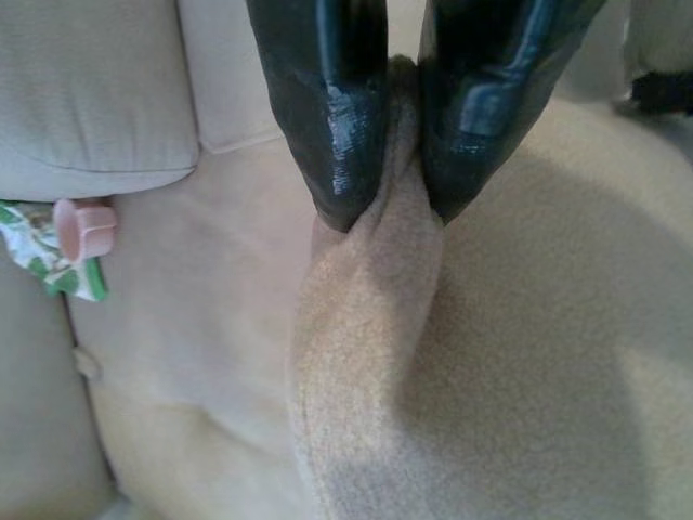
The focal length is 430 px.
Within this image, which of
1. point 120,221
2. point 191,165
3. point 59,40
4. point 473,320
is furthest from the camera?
point 120,221

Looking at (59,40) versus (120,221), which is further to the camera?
(120,221)

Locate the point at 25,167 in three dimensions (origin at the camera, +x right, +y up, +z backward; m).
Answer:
(-0.244, 0.077, -0.324)

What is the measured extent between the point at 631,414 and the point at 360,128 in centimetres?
8.0

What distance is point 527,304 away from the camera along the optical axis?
0.313 feet

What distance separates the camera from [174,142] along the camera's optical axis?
0.361 metres

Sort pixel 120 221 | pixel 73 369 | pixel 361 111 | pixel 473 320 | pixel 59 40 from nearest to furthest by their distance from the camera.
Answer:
pixel 361 111 → pixel 473 320 → pixel 59 40 → pixel 120 221 → pixel 73 369

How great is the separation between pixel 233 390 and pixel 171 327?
10.3 centimetres

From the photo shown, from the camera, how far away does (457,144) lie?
6.3 cm

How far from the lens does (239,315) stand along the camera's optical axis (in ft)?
1.280

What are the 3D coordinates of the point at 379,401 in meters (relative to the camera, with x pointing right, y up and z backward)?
(0.005, -0.021, -0.072)

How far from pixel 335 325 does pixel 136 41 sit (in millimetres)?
347

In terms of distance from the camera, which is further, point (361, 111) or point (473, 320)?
point (473, 320)

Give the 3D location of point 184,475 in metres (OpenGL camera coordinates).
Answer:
(-0.202, -0.247, -0.529)

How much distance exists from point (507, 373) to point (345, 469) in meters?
0.036

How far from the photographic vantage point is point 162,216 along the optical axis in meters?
0.430

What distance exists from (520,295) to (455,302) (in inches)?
0.65

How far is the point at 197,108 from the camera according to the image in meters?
0.366

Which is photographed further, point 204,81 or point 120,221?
point 120,221

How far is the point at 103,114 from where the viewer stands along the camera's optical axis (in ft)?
1.024

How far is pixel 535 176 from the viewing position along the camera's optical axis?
0.381 feet

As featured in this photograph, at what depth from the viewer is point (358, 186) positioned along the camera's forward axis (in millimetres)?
69
